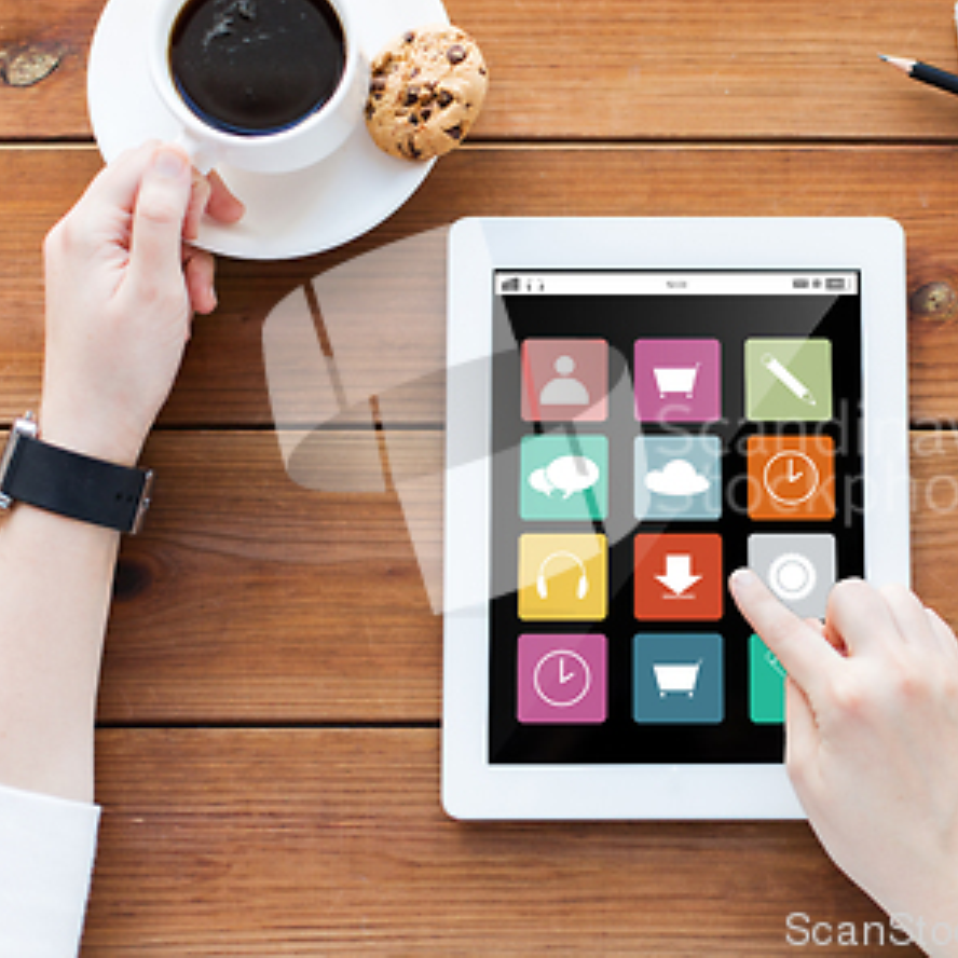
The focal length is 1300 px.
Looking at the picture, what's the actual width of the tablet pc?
191 mm.
